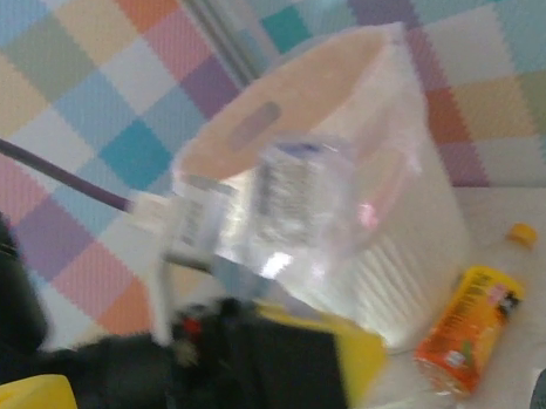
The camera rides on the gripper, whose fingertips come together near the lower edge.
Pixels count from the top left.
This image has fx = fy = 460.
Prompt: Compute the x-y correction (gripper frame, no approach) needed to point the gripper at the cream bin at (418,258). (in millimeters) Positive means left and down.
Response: [-121, 165]

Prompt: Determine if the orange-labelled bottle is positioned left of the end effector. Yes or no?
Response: No

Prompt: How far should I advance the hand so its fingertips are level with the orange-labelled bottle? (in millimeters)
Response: 294

